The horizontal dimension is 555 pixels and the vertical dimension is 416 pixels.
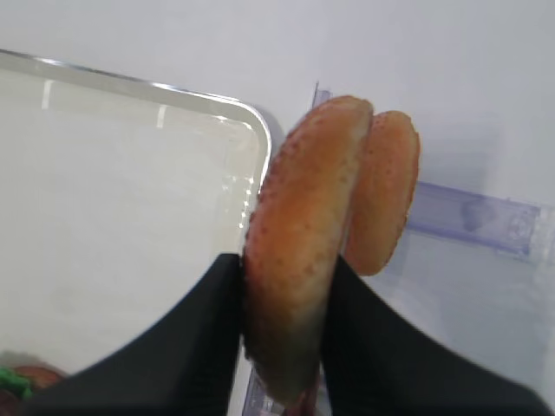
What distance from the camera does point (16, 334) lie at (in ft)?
1.047

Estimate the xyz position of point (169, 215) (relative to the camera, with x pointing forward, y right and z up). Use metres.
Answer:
(0.307, -0.080, -0.015)

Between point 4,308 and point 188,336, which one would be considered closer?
point 188,336

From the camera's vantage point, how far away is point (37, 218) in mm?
315

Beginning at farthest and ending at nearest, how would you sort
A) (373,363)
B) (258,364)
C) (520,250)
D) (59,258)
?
(59,258)
(520,250)
(258,364)
(373,363)

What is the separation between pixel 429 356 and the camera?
0.069 metres

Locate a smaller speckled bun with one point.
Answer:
(385, 190)

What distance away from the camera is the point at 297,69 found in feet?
0.973

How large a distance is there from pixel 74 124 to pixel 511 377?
355 millimetres

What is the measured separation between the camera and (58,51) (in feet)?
1.019

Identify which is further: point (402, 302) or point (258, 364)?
point (402, 302)

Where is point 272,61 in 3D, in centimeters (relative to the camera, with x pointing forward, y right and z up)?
(29.8, -0.5, 9.3)

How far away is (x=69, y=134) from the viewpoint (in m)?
0.311

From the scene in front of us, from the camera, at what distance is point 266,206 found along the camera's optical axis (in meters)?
0.106

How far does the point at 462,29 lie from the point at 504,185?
108 mm

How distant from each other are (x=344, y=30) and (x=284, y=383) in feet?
0.818

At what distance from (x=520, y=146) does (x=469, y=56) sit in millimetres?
69

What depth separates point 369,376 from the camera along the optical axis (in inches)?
2.54
